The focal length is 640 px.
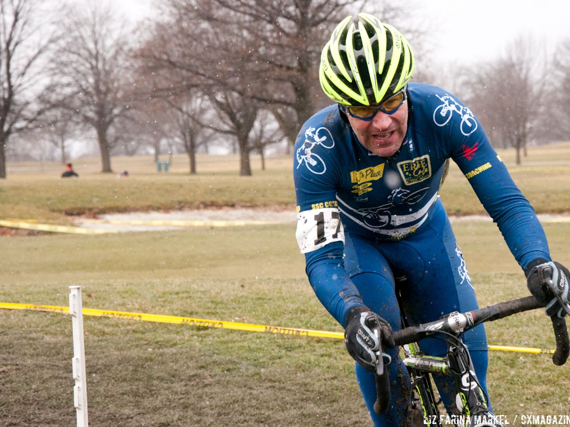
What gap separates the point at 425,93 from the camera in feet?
10.6

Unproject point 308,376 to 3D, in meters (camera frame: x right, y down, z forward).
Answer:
(0.20, 1.41, 5.56)

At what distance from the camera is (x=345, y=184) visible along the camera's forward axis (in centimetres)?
322

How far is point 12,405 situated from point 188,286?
406cm

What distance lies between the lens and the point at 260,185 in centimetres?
2871

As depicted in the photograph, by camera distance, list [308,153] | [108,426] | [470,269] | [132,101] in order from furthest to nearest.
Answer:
[132,101] → [470,269] → [108,426] → [308,153]

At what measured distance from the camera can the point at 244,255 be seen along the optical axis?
42.2ft

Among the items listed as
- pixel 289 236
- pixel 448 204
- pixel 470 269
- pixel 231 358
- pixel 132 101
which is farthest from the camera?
pixel 132 101

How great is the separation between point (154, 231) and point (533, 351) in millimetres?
12583

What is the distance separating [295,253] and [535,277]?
35.1 ft

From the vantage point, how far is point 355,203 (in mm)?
3338

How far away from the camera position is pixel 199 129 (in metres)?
40.7

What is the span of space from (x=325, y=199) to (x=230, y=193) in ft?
77.6

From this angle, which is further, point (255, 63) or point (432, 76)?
point (432, 76)

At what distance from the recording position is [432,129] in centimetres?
317

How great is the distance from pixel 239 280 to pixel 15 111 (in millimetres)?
33456

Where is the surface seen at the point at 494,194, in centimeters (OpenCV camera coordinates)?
(96, -9, 297)

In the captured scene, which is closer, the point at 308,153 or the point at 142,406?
the point at 308,153

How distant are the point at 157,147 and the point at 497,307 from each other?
60967mm

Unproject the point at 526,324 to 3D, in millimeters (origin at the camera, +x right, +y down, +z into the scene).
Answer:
(2584, 1190, 6908)

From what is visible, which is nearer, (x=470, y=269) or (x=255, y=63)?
(x=470, y=269)

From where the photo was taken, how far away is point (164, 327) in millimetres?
7046

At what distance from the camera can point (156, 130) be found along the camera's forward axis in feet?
155
